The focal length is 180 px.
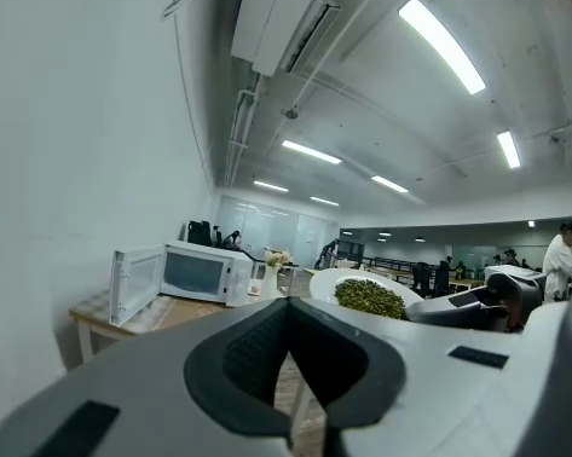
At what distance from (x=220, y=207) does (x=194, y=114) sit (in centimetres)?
374.7

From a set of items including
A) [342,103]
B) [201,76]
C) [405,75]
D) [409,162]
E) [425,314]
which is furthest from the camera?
[409,162]

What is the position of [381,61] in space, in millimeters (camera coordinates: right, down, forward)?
(1185, -2007, 1541)

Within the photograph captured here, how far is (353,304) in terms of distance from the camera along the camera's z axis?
19.6 centimetres

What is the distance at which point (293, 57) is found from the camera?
1.35 metres

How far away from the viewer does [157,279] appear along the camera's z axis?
71.9 cm

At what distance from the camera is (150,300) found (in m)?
0.64

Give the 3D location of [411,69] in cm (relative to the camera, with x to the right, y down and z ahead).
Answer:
(158.4, -192.9, 150.3)

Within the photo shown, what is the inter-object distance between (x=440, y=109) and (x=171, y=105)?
11.268 ft

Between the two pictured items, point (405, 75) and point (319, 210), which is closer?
point (405, 75)

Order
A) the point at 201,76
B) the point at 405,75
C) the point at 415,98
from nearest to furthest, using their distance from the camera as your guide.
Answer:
1. the point at 201,76
2. the point at 405,75
3. the point at 415,98

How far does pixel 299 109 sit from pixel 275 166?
2511 millimetres

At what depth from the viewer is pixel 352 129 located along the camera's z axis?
327.2 centimetres

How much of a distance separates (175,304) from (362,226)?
5588 mm

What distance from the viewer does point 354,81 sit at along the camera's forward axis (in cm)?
194.7

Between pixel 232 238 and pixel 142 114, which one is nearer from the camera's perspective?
pixel 142 114

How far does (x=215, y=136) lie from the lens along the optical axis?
309.6 centimetres

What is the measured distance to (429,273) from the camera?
11.533 ft

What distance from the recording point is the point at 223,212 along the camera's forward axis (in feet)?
16.71

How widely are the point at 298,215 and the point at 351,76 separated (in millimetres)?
3873

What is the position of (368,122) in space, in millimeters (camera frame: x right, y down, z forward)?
(1568, -1973, 2940)

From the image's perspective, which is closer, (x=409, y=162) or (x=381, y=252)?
(x=409, y=162)

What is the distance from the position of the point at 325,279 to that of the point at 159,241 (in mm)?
1822
